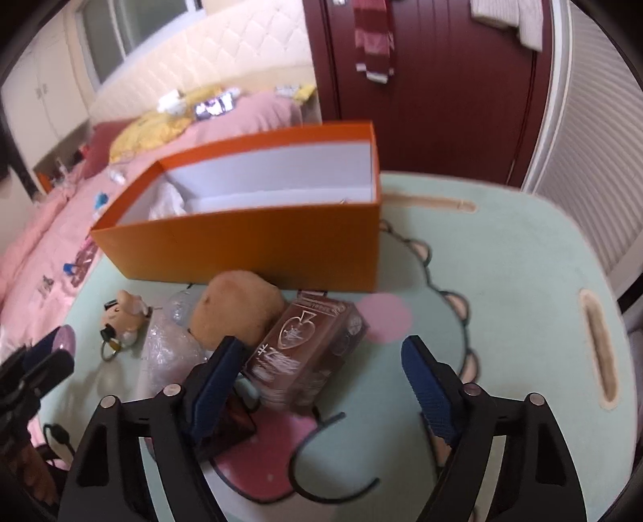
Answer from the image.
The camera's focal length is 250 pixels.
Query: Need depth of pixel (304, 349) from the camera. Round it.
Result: About 4 inches.
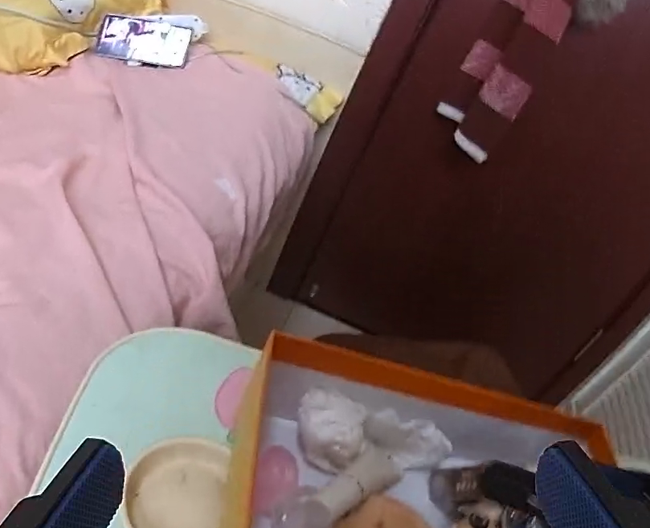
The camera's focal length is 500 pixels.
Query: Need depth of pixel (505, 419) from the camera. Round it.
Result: About 11 inches.
